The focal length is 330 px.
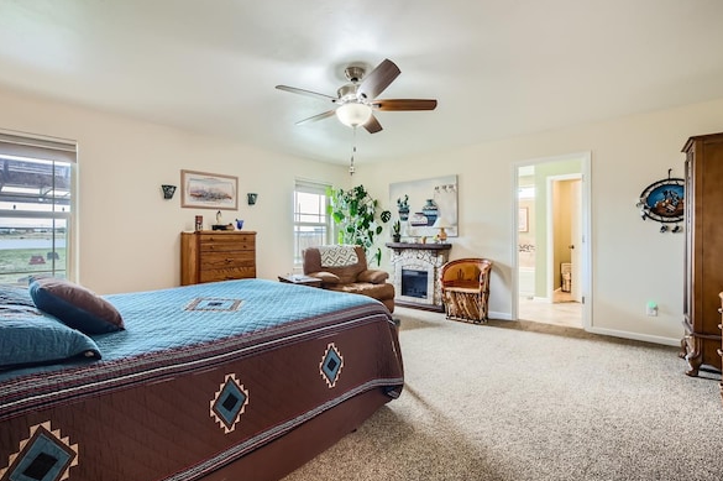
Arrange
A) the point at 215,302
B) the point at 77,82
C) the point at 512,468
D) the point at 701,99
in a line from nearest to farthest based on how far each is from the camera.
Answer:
the point at 512,468
the point at 215,302
the point at 77,82
the point at 701,99

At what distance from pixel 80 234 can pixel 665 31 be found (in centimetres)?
516

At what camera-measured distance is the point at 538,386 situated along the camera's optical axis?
251 centimetres

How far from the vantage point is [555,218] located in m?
6.26

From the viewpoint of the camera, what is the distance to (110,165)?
3.48 meters

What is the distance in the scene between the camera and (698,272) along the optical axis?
265cm

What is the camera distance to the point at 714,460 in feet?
5.52

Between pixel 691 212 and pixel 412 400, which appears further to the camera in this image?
pixel 691 212

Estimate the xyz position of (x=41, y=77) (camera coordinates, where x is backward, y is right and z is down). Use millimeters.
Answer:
(-2604, -2644, -1345)

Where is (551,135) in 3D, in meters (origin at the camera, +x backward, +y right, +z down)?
(-4.20, 2.40, -1.33)

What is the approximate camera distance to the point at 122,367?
1.07m

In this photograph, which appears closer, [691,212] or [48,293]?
[48,293]

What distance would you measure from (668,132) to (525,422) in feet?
11.4

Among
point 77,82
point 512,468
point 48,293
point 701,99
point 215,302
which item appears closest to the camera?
point 48,293

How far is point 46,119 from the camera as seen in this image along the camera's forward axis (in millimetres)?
3084

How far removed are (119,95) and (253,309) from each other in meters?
2.67

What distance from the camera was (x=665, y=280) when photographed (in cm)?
353

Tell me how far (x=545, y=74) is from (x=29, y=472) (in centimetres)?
361

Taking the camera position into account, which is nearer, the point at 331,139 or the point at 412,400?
the point at 412,400

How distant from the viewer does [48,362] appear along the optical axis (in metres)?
0.99

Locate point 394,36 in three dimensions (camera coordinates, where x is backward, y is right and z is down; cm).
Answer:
(-214, 22, -134)

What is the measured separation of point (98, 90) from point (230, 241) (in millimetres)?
1960

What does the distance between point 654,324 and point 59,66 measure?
601cm
